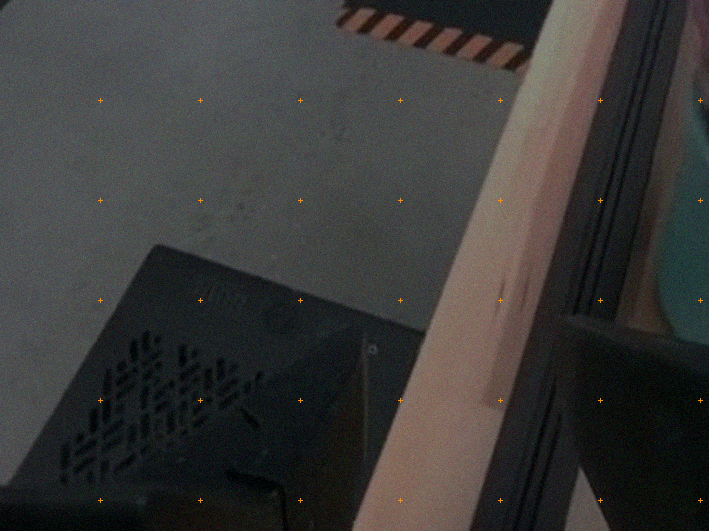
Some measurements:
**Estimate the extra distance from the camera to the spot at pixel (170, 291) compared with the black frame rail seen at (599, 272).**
0.315 meters

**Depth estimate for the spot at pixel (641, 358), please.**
0.079 meters

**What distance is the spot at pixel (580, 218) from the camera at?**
0.182 meters

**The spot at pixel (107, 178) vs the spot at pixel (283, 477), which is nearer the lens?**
the spot at pixel (283, 477)

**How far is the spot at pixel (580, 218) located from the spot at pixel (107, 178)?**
1.152 meters

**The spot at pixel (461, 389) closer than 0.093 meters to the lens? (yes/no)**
no

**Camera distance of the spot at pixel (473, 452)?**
0.163 meters

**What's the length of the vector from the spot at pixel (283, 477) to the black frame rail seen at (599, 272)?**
0.133 meters

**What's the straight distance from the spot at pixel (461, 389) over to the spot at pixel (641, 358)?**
0.095 meters

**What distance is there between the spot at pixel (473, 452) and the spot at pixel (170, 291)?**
0.363 meters

